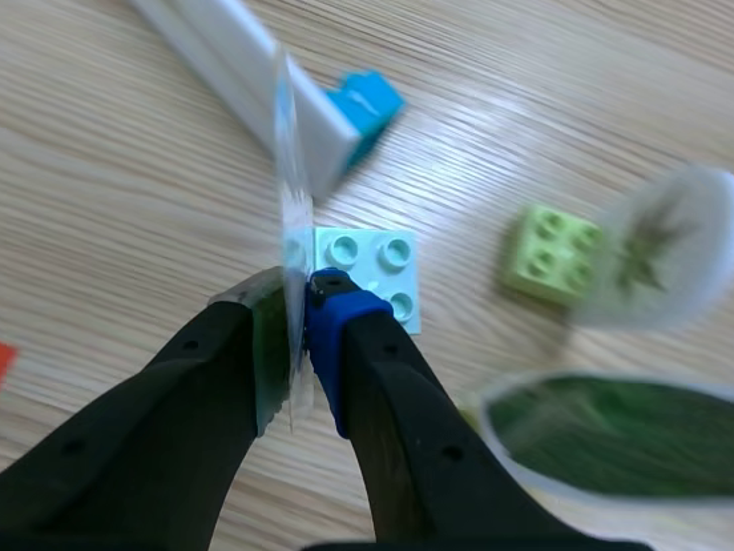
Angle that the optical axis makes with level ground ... 75 degrees
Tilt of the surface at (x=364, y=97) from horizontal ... 5 degrees
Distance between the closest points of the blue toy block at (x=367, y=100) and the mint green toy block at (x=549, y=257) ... 7cm
